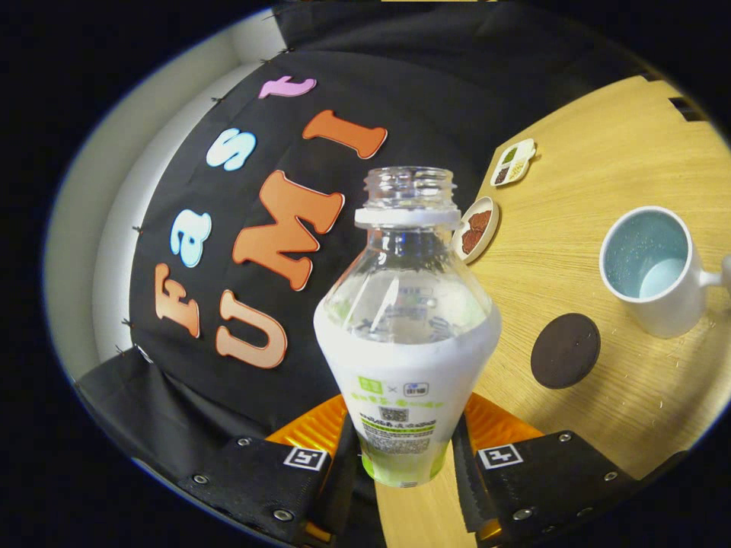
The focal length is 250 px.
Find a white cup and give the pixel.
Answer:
(655, 270)

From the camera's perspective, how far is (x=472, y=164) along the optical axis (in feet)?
2.37

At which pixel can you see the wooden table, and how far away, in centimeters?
(597, 221), 23.2 centimeters

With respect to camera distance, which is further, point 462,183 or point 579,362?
point 462,183

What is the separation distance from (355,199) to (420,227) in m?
0.72

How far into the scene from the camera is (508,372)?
29.4 centimetres

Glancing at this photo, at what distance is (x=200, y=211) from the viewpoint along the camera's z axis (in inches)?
30.15

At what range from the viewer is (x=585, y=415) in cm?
13.9

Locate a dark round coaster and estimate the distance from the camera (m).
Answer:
[565,350], 0.221 m

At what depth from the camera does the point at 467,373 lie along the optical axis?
0.214 ft

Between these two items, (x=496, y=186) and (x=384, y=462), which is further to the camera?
(x=496, y=186)

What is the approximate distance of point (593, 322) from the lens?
0.20 meters

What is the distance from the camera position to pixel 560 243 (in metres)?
0.31

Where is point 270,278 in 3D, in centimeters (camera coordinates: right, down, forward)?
(-30.9, 1.3, 77.0)

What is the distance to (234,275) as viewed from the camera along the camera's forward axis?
30.51 inches

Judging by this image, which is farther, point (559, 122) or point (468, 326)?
point (559, 122)

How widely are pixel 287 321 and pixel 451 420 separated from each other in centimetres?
76.6

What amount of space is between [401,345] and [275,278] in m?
0.77

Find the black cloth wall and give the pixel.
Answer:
[399,99]

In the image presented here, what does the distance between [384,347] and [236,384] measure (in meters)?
1.04

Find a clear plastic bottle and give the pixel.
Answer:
(406, 326)

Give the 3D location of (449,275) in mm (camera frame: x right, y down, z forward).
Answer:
(25, 1, 72)
